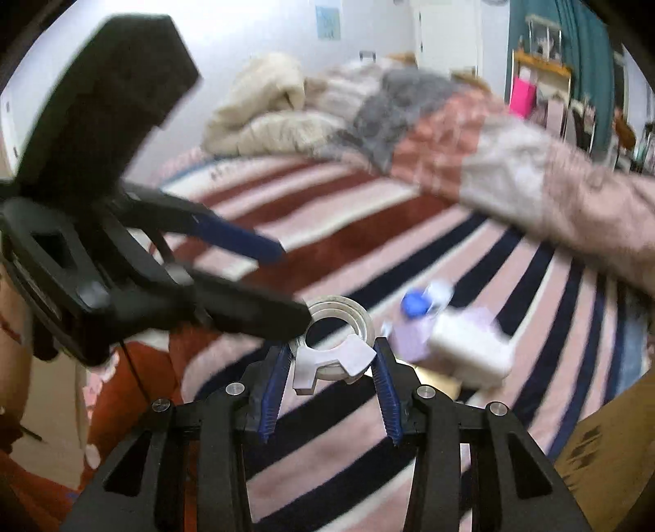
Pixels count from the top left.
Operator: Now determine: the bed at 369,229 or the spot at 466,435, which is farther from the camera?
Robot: Of the bed at 369,229 and the spot at 466,435, the camera is farther from the bed at 369,229.
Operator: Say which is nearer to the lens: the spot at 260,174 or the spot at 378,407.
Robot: Measured from the camera, the closer of the spot at 260,174 and the spot at 378,407 is the spot at 378,407.
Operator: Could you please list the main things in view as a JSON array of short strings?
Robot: ["black gripper", "grey and white ring-shaped object", "striped bedding", "rumpled blanket", "small blue, white and lilac objects", "cardboard", "teal curtain"]
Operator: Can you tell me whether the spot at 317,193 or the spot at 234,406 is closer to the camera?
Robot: The nearer to the camera, of the spot at 317,193 and the spot at 234,406, is the spot at 234,406.
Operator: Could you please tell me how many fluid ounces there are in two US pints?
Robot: Two US pints equal 32 US fluid ounces.
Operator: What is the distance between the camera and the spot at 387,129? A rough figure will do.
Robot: The spot at 387,129 lies at roughly 486 mm from the camera.
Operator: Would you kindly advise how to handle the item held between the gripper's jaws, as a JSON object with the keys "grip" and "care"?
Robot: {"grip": "Hold it steadily between both jaws with light pressure", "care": "Avoid squeezing the ring hard, and lower it gently before letting go"}
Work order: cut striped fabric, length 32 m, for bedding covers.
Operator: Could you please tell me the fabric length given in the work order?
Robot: 32 m
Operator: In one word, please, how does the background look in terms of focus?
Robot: Blurry
